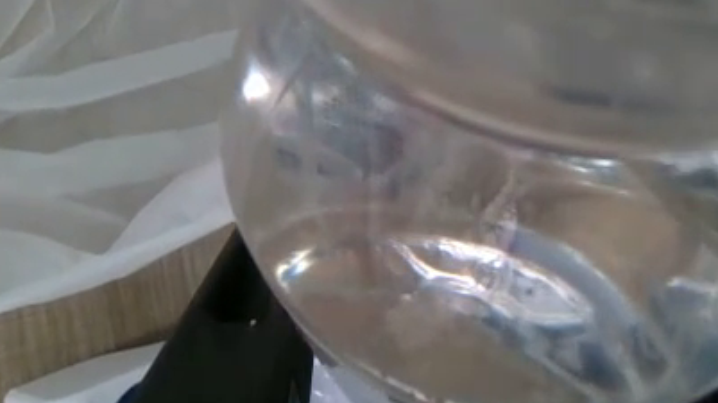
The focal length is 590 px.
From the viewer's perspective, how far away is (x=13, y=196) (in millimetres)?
199

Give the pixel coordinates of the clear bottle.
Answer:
(470,271)

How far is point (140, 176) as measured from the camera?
0.704ft

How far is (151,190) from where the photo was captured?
0.706 feet

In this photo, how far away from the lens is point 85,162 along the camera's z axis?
8.25 inches

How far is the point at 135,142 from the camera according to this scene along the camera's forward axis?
221mm

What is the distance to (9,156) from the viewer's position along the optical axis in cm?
20.5

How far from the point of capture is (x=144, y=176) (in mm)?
215

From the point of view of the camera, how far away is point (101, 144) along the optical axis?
0.706ft
